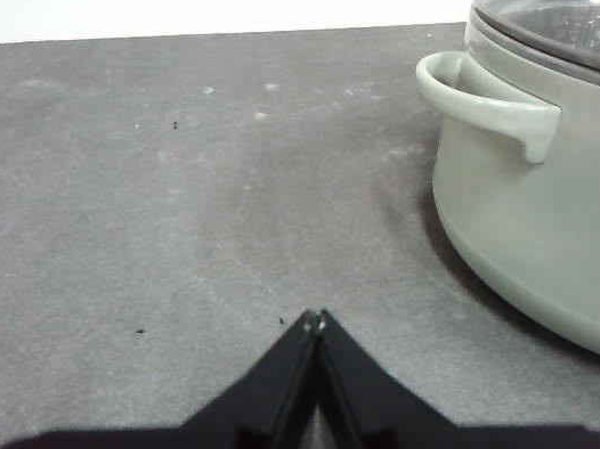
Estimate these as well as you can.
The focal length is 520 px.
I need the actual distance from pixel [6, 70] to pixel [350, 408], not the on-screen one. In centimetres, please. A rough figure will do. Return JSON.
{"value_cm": 65}

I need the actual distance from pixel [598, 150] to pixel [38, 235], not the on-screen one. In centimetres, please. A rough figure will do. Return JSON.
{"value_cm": 32}

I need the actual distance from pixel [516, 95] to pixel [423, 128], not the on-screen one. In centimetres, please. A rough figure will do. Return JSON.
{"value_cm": 25}

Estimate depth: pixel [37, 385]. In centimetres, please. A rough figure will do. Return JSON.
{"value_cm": 24}

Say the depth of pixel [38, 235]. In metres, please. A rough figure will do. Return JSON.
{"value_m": 0.34}

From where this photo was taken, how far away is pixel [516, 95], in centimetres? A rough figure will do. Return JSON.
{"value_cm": 21}

